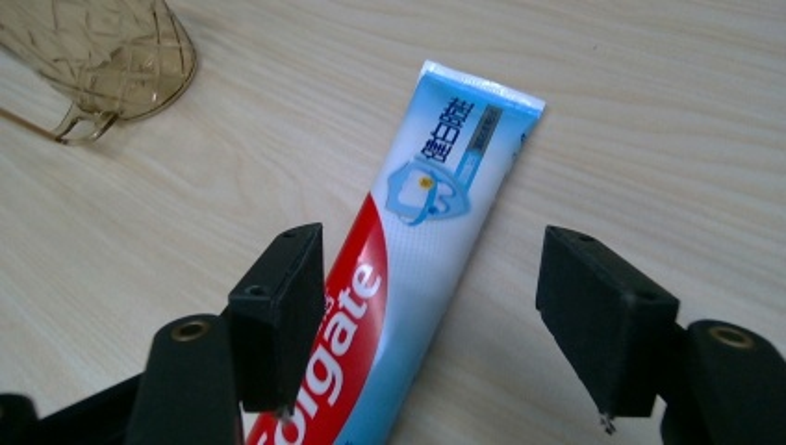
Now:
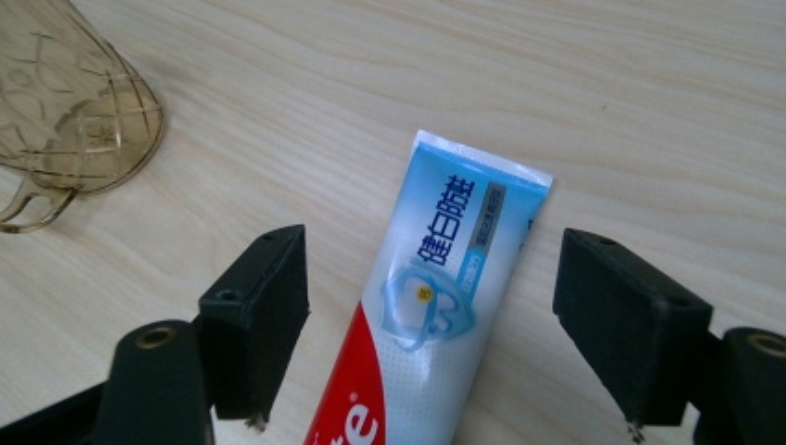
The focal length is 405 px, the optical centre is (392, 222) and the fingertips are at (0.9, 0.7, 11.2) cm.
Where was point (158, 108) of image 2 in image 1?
[192, 49]
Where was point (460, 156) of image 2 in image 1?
[462, 83]
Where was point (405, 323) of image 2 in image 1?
[408, 204]
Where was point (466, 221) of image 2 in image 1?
[465, 130]
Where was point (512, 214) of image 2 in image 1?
[507, 129]
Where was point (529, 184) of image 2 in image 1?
[523, 108]
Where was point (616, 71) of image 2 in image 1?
[607, 18]
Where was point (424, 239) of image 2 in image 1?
[427, 142]
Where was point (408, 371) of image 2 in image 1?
[410, 240]
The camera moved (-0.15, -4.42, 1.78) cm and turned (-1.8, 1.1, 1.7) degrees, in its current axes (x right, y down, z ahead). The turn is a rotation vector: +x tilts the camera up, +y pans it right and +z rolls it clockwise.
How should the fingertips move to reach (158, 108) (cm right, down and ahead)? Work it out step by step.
In image 1: (192, 49)
Lens distortion: small
With the camera's turn undone = (192, 49) rotated by (1.8, -1.1, -1.7) degrees = (174, 38)
Shift in y = 38 - 108 = -70 px
Pixels from centre = 38 - 222 = -184 px
Depth = (focal length × move down - pixels from centre × move ahead) / shift = (405 × (-4.42) - (-184) × 1.78) / (-70) = (-1790.1 - (-327.52)) / (-70) = -1462.58 / (-70) = 20.9 cm
Right of the camera = (x - centre x) × depth / focal length = (158 - 392) × 20.9 / 405 = -12.1 cm
Down from the camera = (y - centre y) × depth / focal length = (108 - 222) × 20.9 / 405 = -5.9 cm
Offset = (right, down, depth) - fingertips = (-12.1, -5.9, 20.9) - (0.9, 0.7, 11.2) = (-13.0, -6.6, 9.7) cm
Would the fingertips close on that exact spot? no
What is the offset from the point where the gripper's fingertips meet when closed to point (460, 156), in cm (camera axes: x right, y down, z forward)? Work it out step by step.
In image 1: (462, 83)
Lens distortion: small
With the camera's turn undone = (462, 83) rotated by (1.8, -1.1, -1.7) degrees = (450, 67)
Shift in y = 67 - 156 = -89 px
Pixels from centre = 67 - 222 = -155 px
Depth = (focal length × move down - pixels from centre × move ahead) / shift = (405 × (-4.42) - (-155) × 1.78) / (-89) = (-1790.1 - (-275.9)) / (-89) = -1514.2 / (-89) = 17.0 cm
Right of the camera = (x - centre x) × depth / focal length = (460 - 392) × 17.0 / 405 = 2.9 cm
Down from the camera = (y - centre y) × depth / focal length = (156 - 222) × 17.0 / 405 = -2.8 cm
Offset = (right, down, depth) - fingertips = (2.9, -2.8, 17.0) - (0.9, 0.7, 11.2) = (2.0, -3.5, 5.8) cm
Would the fingertips close on that exact spot? no
